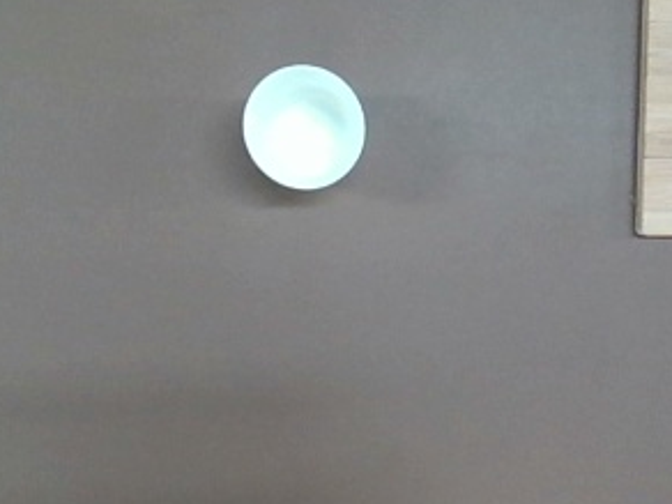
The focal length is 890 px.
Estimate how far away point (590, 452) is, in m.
0.68
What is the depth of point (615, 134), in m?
0.64
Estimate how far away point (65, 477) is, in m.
0.68
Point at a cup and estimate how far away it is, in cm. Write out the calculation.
Position in the image: (304, 113)
Endpoints: (260, 82), (349, 172)
Apparent size = sqrt((349 - 260)^2 + (172 - 82)^2) = 127 px
Physical size: about 7.8 cm
Distance = focal length * physical size / apparent size = 890 * 7.8 / 127 = 54.7 cm
